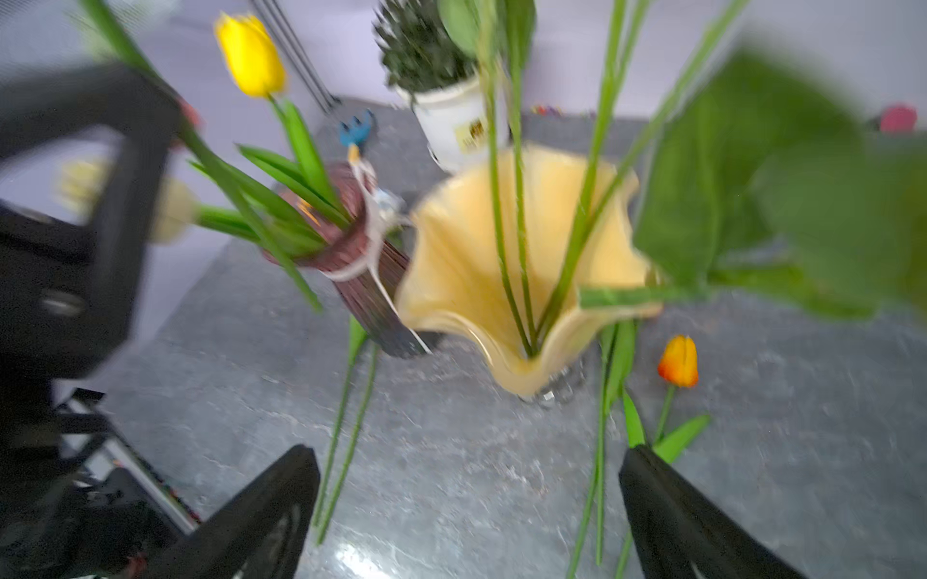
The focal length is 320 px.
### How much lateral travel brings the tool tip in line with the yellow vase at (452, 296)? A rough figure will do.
It's 1 centimeter to the left.

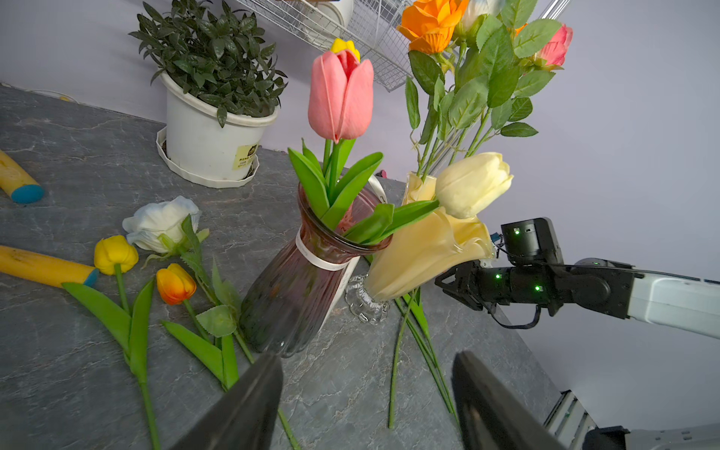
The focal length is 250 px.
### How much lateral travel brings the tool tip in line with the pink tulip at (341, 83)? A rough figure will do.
It's 1 centimeter to the left.

